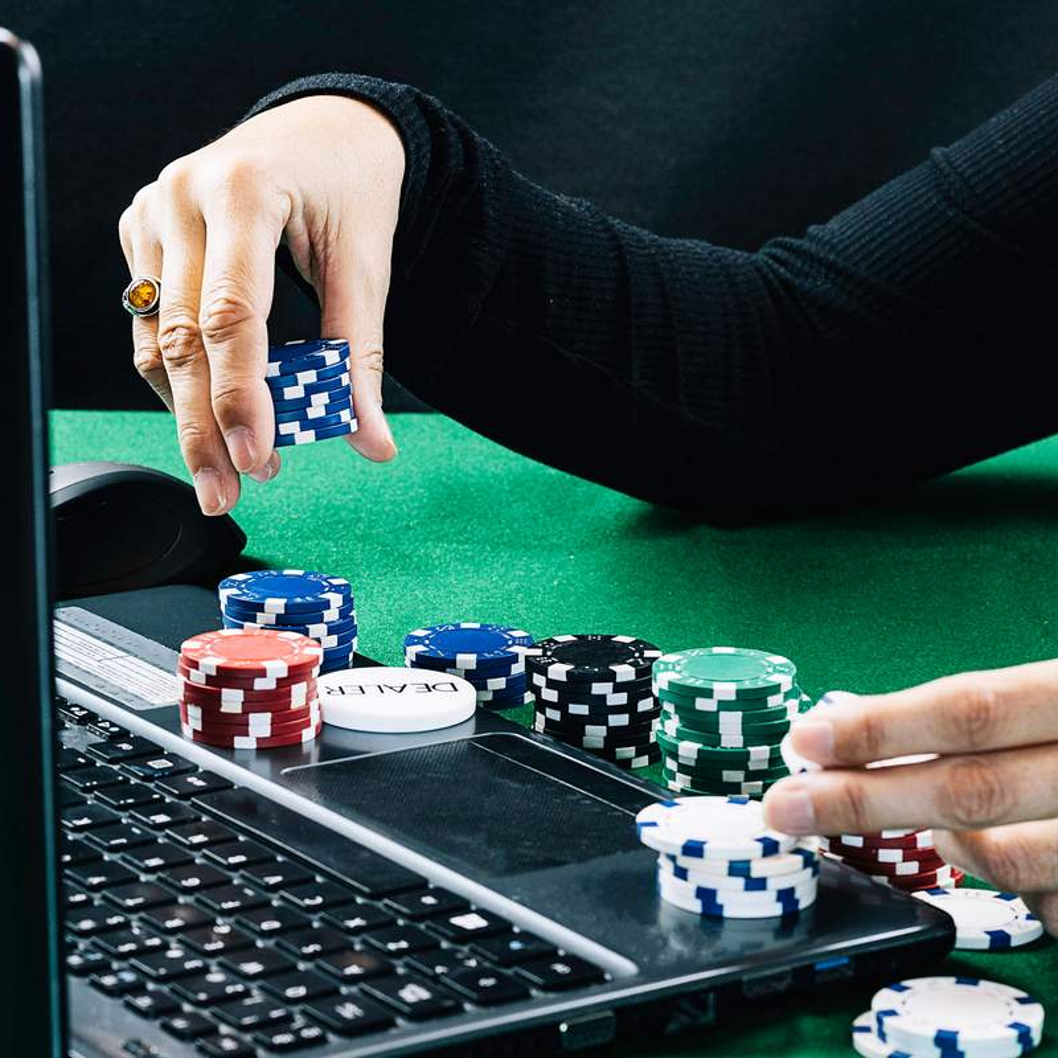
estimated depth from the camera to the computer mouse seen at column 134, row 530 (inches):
46.2
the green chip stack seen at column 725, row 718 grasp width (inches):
1.7
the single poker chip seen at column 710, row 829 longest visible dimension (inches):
1.5
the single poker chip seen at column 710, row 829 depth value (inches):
31.5
